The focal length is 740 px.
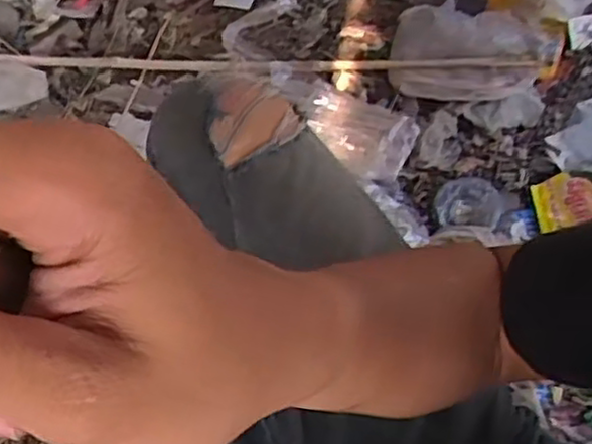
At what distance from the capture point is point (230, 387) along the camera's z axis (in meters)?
0.18

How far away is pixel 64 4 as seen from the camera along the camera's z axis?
4.216 feet

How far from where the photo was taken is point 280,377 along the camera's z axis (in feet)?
0.68

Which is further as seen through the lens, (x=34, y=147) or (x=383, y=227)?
(x=383, y=227)

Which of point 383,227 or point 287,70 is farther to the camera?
point 287,70

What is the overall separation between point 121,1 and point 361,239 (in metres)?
0.90

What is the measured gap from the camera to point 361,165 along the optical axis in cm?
108.3

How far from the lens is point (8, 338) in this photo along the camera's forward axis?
0.15 metres

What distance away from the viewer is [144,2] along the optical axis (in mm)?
1260

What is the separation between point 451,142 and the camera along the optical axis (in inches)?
41.56

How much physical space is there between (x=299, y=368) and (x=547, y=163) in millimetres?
906

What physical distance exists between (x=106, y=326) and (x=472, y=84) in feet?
3.16

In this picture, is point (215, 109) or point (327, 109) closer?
point (215, 109)

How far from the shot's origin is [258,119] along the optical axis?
1.728ft

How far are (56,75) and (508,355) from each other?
3.231 ft

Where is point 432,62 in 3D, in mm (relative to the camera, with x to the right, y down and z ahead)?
(206, -240, 1124)

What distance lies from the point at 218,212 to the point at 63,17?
34.93 inches

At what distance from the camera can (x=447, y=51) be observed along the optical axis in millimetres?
1123

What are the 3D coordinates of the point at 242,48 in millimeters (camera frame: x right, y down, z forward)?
(-84, -271, 1161)

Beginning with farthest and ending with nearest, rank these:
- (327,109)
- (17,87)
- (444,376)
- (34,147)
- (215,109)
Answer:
(17,87)
(327,109)
(215,109)
(444,376)
(34,147)

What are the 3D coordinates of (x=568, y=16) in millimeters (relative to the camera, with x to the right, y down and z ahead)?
(409, -309, 1123)

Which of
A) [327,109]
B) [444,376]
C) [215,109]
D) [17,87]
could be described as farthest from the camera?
[17,87]

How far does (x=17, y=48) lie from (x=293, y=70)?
472 mm
